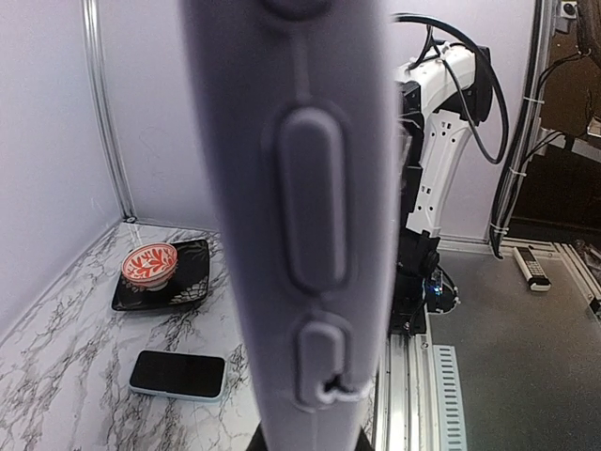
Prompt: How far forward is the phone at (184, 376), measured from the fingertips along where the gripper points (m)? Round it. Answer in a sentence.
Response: Ignoring sideways offset, the phone at (184, 376) is ahead of the fingertips along the tool axis by 0.22 m.

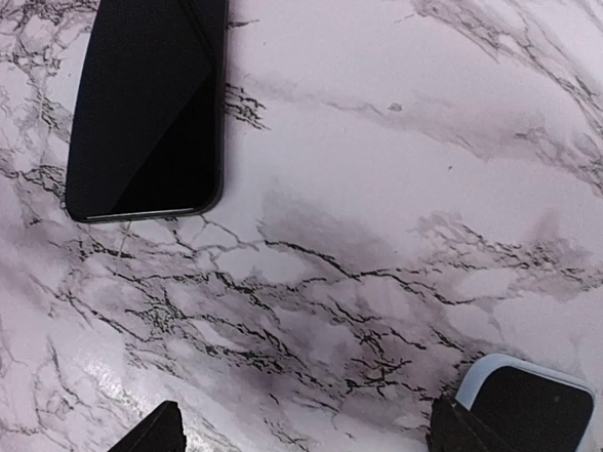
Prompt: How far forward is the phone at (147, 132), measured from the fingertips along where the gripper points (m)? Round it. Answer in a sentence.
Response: Ignoring sideways offset, the phone at (147, 132) is ahead of the fingertips along the tool axis by 0.07 m.

